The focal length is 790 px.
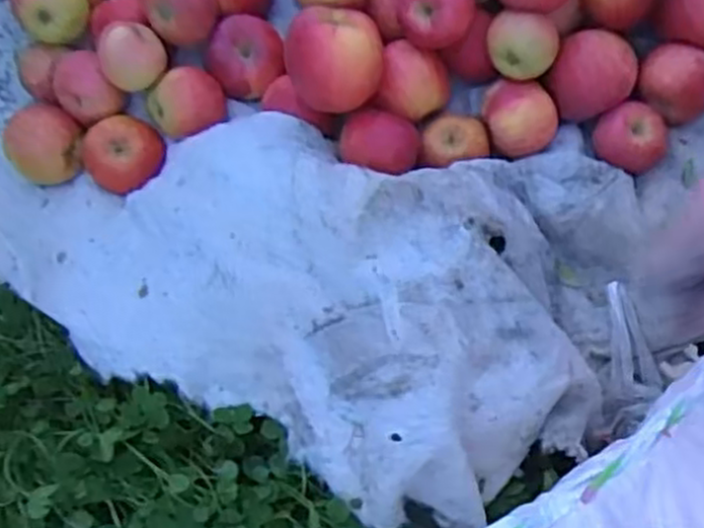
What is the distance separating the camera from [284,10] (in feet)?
2.534

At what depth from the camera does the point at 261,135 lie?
2.171 ft

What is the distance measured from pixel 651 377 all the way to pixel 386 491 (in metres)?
0.243

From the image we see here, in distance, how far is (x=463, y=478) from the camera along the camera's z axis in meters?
0.563

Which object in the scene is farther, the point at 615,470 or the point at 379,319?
the point at 379,319

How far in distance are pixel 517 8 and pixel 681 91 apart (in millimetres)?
161

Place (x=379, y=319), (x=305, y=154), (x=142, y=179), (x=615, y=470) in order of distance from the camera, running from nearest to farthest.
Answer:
1. (x=615, y=470)
2. (x=379, y=319)
3. (x=305, y=154)
4. (x=142, y=179)

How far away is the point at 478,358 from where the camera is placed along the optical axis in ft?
1.876

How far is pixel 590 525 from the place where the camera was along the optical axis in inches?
18.25

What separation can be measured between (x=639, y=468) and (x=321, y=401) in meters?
0.236

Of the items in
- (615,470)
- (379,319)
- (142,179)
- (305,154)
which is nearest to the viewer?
(615,470)

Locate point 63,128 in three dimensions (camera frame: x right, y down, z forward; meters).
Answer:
(-0.252, -0.118, 0.709)

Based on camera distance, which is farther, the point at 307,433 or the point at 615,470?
the point at 307,433

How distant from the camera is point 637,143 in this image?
676mm

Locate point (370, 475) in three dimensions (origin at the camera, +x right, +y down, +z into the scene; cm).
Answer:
(1.4, 15.5, 57.4)

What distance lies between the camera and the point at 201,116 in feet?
2.329

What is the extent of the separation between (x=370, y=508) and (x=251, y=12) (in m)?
0.465

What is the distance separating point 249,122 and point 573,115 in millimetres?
282

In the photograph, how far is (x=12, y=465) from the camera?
0.642 metres

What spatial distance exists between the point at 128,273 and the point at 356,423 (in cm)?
22.1

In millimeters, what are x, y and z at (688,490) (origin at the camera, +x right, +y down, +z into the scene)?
(192, 129, 440)

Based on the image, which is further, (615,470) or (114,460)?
(114,460)

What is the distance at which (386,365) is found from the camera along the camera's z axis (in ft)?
1.831
